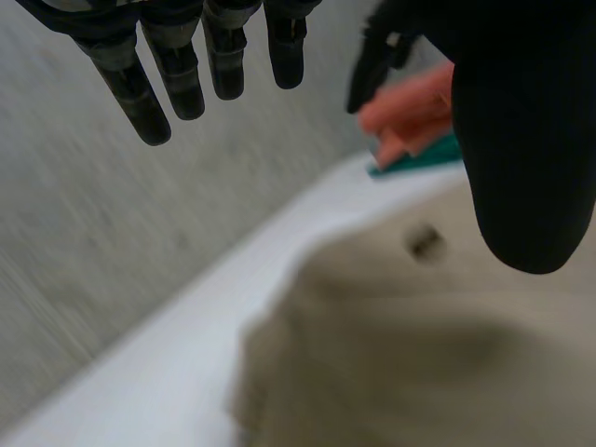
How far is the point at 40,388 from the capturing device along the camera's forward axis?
47.8 centimetres

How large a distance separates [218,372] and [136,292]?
27.5cm

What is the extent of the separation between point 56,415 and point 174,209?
324 mm

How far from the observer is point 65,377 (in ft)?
1.629

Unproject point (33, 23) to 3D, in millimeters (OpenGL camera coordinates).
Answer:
(-381, 291, -520)

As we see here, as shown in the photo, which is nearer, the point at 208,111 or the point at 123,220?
the point at 123,220

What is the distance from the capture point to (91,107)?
0.553m

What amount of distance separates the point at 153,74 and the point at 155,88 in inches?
0.99

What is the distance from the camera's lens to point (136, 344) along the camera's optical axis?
52.6cm

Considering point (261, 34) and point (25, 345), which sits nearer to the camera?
point (25, 345)

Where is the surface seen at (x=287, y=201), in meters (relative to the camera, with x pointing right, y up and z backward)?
(-0.024, 0.052, -0.764)

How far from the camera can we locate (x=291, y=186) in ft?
2.542

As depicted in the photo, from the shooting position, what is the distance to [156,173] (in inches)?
23.75

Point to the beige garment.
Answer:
(419,362)

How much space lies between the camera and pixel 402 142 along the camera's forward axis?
0.537 metres

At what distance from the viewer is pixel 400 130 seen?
534mm

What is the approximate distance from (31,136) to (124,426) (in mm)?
406

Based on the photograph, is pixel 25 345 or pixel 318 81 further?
pixel 318 81
